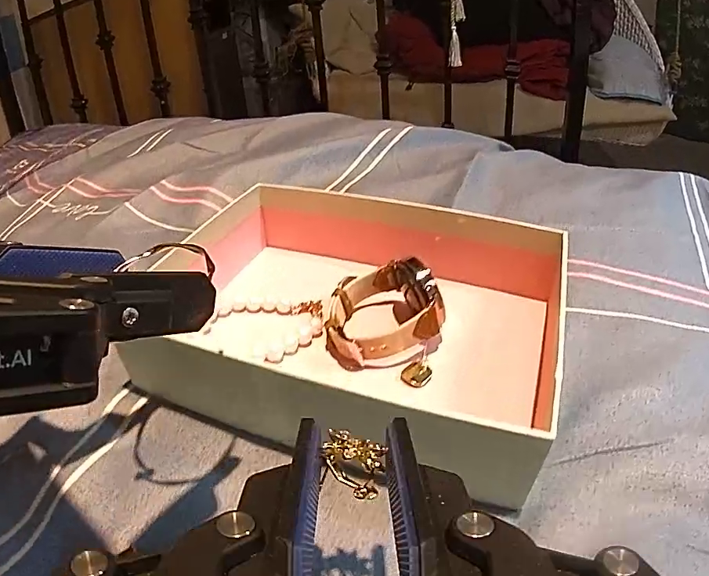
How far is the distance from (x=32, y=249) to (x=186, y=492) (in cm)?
11.3

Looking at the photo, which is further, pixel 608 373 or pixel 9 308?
pixel 608 373

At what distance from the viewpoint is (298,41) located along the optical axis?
1211mm

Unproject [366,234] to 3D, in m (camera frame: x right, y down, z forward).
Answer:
(0.007, -0.033, 0.299)

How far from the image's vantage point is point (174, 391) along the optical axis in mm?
209

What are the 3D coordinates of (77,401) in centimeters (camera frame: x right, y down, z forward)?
(-5.0, 2.0, 7.6)

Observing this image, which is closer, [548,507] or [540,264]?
[548,507]

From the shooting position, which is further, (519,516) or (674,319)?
(674,319)

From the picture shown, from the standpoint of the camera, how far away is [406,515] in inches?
3.22

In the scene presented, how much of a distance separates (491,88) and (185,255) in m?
1.175

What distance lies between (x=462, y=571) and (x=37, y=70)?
122.6 cm

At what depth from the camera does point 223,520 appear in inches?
2.96

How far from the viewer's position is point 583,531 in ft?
0.496

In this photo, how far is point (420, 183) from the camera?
1.274 ft

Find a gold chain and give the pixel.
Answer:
(351, 456)

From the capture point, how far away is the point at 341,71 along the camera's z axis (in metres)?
1.367

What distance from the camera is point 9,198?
18.18 inches

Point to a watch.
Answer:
(391, 312)

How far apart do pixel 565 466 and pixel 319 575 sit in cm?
10.8
